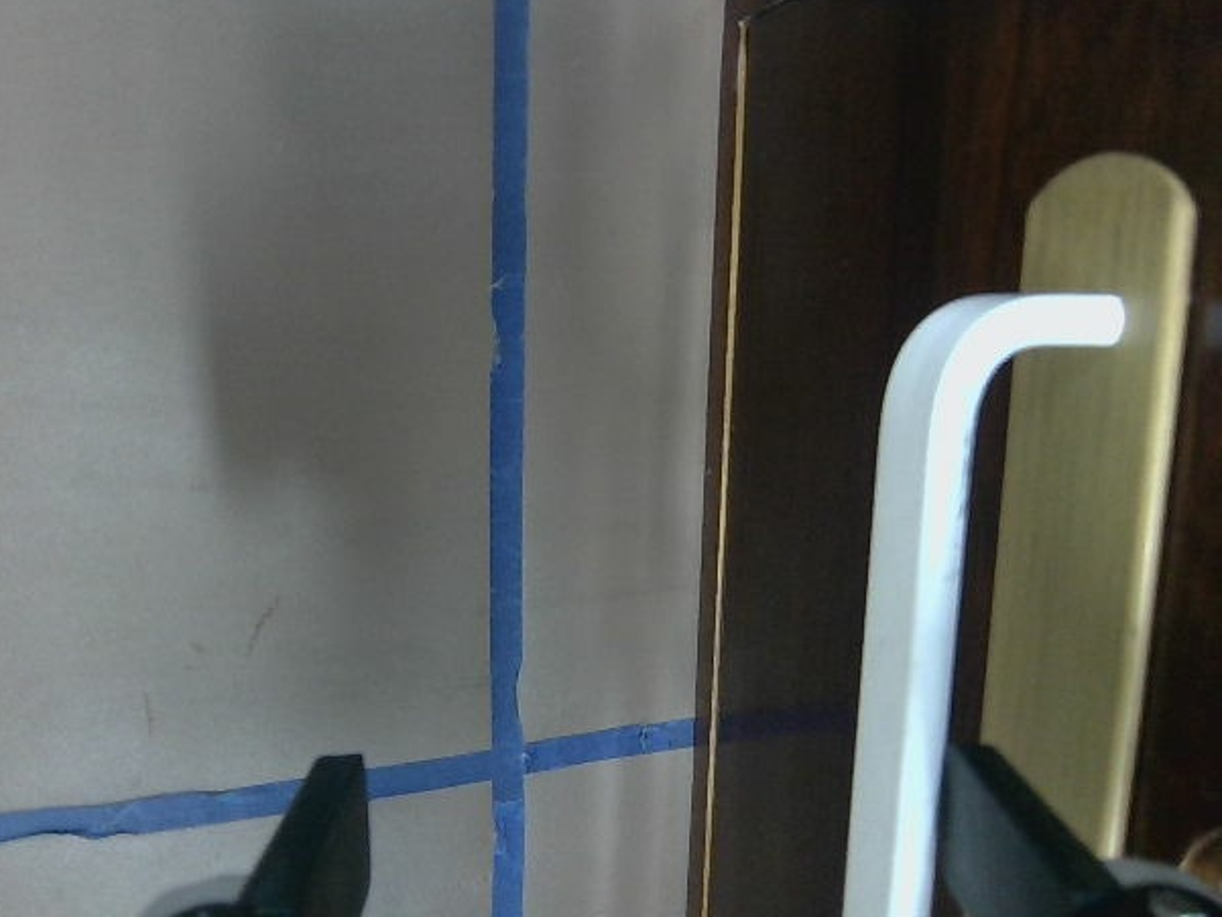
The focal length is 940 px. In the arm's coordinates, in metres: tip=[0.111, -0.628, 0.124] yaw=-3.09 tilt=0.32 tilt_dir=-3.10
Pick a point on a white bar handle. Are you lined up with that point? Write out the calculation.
White bar handle: at (915, 610)
Spot straight below the gripper: (487, 581)
Error right in the image ≈ 0.029 m
Error up in the image ≈ 0.034 m, after correcting for the viewing angle (in raw pixels, the point is below the landing spot)
Image right, in the arm's axes = (cos(yaw), sin(yaw)) = (cos(-3.09), sin(-3.09)) = (-0.999, -0.052)
Image up, in the arm's axes = (-sin(yaw), cos(yaw)) = (0.052, -0.999)
Move = error right · image right + error up · image up = 0.029 · (-0.999, -0.052) + 0.034 · (0.052, -0.999) = (-0.027, -0.035) m
Target = tip + move = (0.111, -0.628) + (-0.027, -0.035) = (0.084, -0.663) m
Distance to move = √((-0.027)² + (-0.035)²) = 0.044 m
Lined up (within 0.02 m)? 0.044 ≥ 0.02, so no
